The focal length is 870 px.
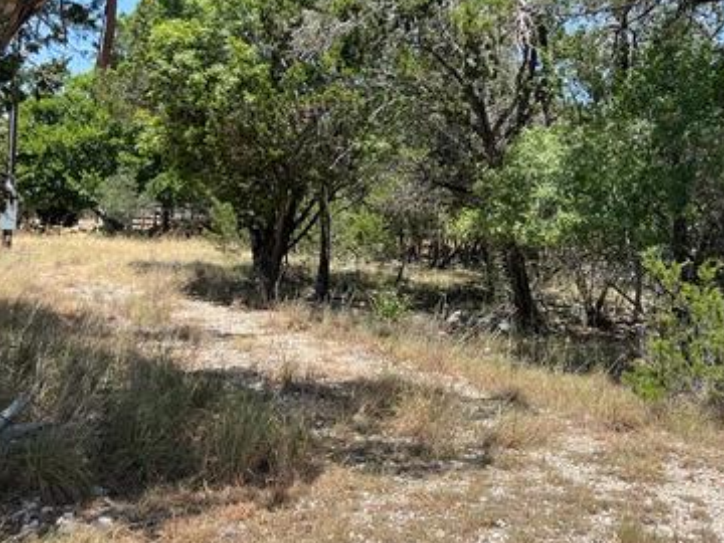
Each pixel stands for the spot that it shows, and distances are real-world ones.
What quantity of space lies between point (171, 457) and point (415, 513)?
1.77m

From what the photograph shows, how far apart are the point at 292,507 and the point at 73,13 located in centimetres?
497

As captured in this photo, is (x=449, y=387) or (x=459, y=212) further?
(x=459, y=212)

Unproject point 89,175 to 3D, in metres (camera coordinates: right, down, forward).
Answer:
(-10.54, -3.76, 34.71)

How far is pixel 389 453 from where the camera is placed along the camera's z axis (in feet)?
23.2

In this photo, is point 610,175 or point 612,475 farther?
point 610,175

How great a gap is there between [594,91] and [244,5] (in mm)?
6451

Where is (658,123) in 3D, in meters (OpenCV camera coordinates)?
(3.49, -1.73, 9.96)

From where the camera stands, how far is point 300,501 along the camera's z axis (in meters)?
5.79

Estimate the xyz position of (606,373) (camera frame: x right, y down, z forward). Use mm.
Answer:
(2983, 1233, 10603)

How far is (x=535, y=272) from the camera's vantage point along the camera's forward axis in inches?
601

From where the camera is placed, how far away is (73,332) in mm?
10068

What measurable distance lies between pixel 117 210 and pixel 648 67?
25457 millimetres

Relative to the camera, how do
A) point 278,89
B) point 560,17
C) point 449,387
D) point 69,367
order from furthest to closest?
1. point 278,89
2. point 560,17
3. point 449,387
4. point 69,367

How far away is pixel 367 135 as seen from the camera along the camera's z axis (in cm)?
1550

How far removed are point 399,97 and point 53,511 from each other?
10.7 meters

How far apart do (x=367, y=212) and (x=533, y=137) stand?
5.97m

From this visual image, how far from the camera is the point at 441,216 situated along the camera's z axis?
16.8 metres

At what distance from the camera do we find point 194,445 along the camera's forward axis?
6.37 metres

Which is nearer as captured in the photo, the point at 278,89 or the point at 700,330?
the point at 700,330

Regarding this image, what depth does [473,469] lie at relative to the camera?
6775 millimetres

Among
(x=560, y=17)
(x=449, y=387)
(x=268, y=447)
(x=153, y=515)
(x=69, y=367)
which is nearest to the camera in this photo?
(x=153, y=515)

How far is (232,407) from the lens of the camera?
279 inches
